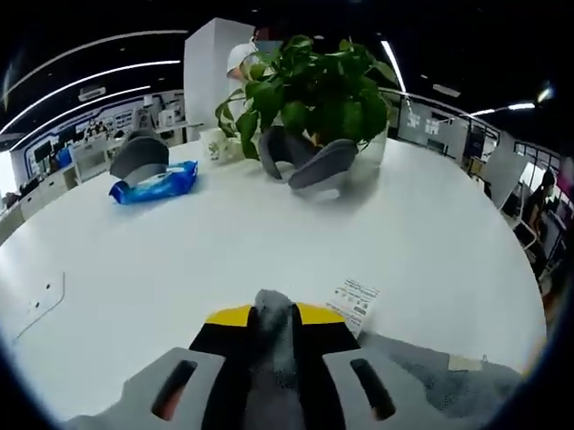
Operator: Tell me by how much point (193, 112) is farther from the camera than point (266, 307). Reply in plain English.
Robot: Compared with point (266, 307), point (193, 112) is farther from the lens by 257.5 centimeters.
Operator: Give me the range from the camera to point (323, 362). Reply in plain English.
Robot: The depth of point (323, 362) is 5.5 centimeters.
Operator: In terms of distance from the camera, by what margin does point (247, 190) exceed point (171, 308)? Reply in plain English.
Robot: The depth of point (247, 190) minus the depth of point (171, 308) comes out to 17.9 centimeters.
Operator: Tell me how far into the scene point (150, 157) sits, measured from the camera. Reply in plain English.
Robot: From the viewpoint of this photo, point (150, 157) is 23.0 centimeters away.
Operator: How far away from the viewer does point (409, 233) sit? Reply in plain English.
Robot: Along the camera's viewing axis, point (409, 233) is 20.4 centimeters out.
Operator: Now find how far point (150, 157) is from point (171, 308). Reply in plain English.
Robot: Point (171, 308) and point (150, 157) sit about 23.3 centimeters from each other.
